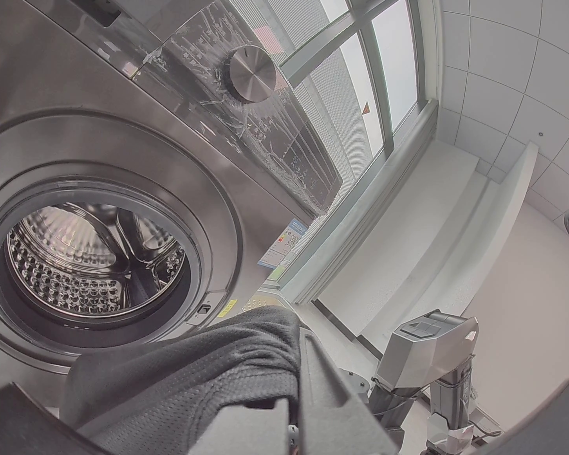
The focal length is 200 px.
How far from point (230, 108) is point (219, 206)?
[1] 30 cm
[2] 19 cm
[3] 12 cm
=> 3
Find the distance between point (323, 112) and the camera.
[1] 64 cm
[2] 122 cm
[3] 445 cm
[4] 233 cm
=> 2
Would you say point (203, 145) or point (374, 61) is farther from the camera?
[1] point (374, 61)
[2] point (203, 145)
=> 1
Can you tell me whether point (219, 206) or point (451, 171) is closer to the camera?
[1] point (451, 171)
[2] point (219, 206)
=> 2
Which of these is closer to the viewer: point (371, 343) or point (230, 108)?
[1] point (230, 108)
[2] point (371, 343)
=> 1
